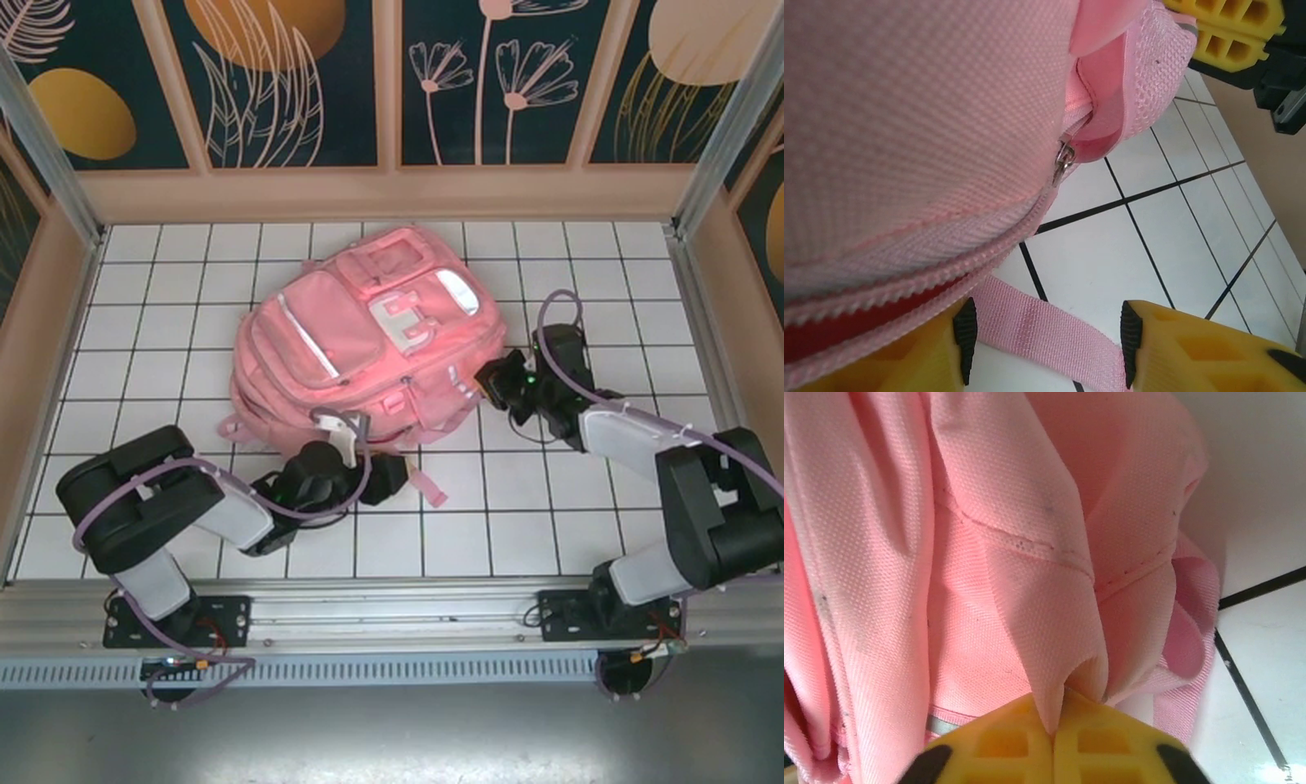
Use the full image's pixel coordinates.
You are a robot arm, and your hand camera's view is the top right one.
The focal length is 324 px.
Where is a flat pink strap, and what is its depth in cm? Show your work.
Pixel: (1029, 321)
Endpoints: (1041, 364), (1065, 312)
Size in pixels = √((1065 - 1041)² + (364 - 312)²) = 57 px
Physical size ≈ 2.5 cm
Depth = focal length × physical size / size in pixels = 324 × 2.5 / 57 = 14.2 cm
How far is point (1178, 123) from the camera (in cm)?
36.2
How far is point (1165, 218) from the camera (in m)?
0.251
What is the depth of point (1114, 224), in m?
0.202
